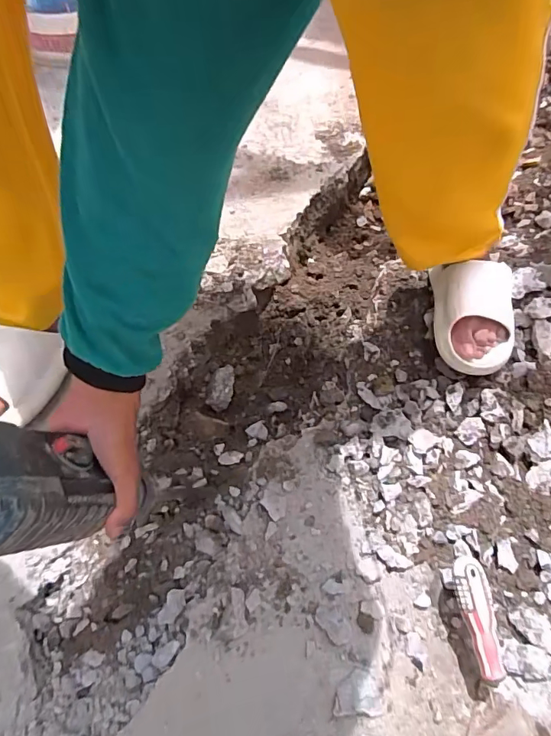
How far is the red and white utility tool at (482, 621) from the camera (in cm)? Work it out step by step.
Opposite edges: (466, 555), (492, 685)
Physical size across the view ≈ 13.4 cm
Size in pixels = √((492 - 466)² + (685 - 555)²) = 133 px
Focal length ≈ 460 px
Depth = focal length × physical size / size in pixels = 460 × 13.4 / 133 = 46.3 cm
